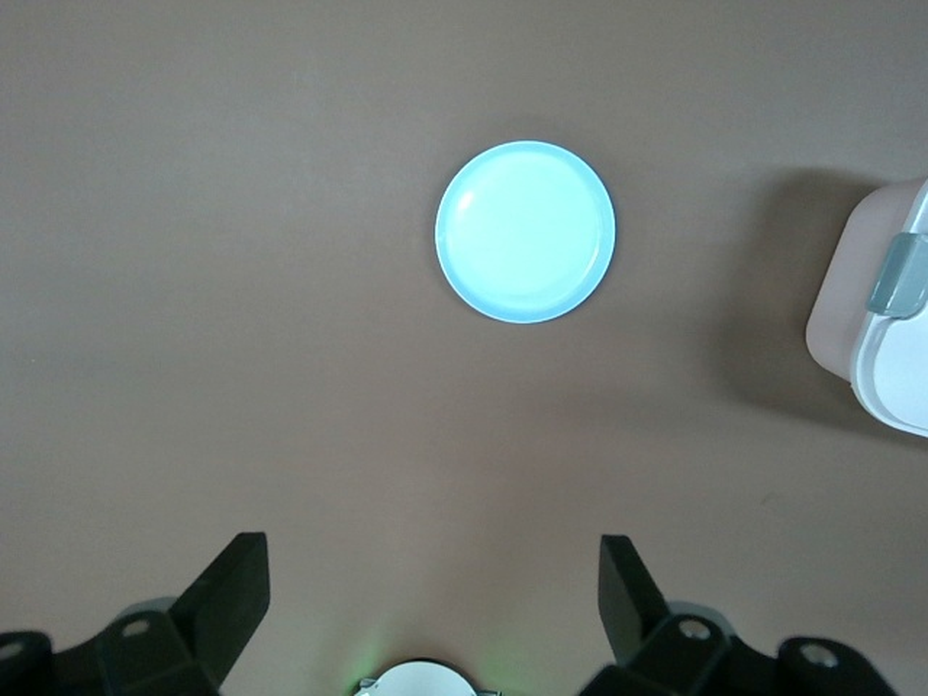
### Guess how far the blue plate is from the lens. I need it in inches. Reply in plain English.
As far as I can tell, the blue plate is 23.3 in from the camera.

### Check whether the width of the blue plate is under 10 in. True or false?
true

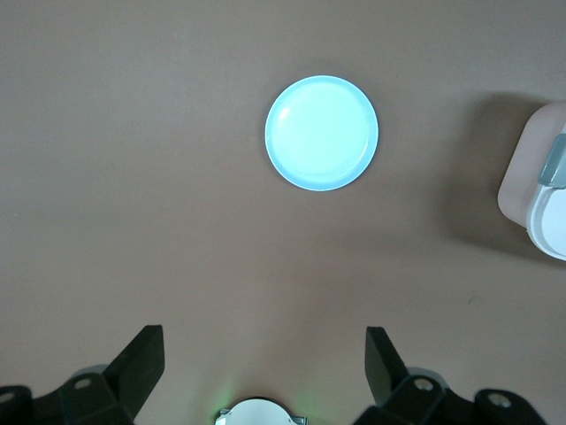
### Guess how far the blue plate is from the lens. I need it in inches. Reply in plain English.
As far as I can tell, the blue plate is 22.6 in from the camera.

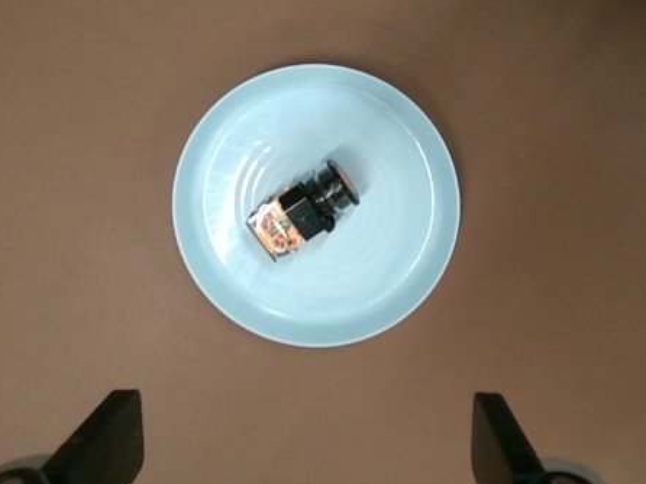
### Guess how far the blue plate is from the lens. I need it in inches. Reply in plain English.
As far as I can tell, the blue plate is 15.2 in from the camera.

